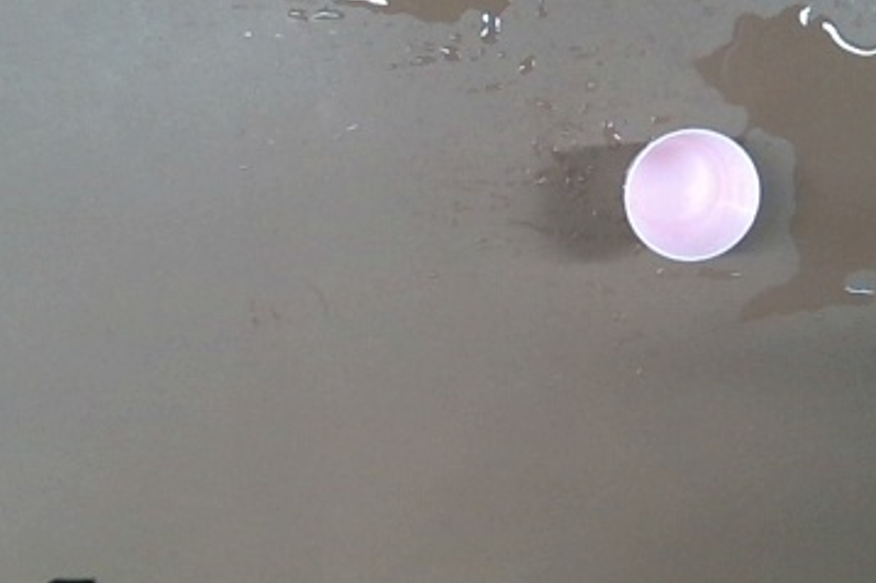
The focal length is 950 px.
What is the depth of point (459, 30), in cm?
61.5
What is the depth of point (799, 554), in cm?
67.2
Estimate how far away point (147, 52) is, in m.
0.631
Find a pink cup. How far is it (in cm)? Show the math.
Location: (711, 213)
Opposite edges: (625, 195), (760, 195)
Apparent size = 760 − 625 = 135 px
Actual size ≈ 8.1 cm
Distance from the camera = focal length × actual size / apparent size = 950 × 8.1 / 135 = 57.0 cm
